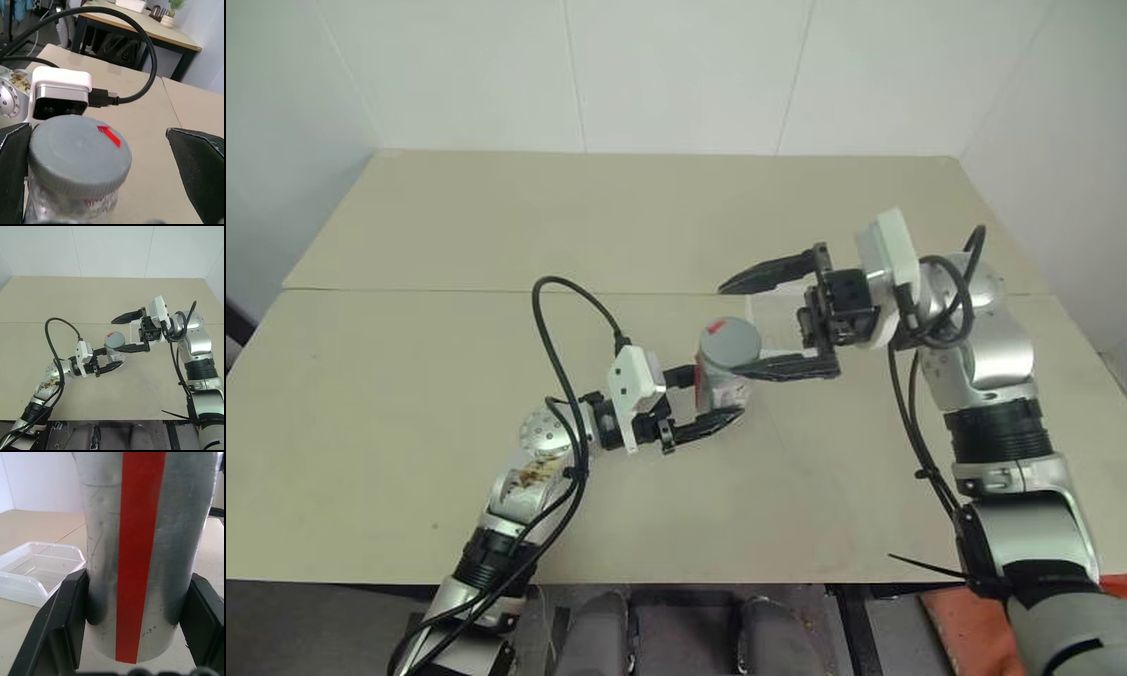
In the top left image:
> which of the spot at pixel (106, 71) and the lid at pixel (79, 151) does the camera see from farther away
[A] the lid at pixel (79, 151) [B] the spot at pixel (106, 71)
[B] the spot at pixel (106, 71)
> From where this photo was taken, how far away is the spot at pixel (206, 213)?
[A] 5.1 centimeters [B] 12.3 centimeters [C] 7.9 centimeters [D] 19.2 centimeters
[C] 7.9 centimeters
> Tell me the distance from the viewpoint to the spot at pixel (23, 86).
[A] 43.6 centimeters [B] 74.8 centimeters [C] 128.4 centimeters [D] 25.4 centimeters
[D] 25.4 centimeters
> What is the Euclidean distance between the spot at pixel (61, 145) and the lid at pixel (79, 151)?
0.8 centimeters.
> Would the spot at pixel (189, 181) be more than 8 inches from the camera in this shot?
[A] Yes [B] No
[B] No
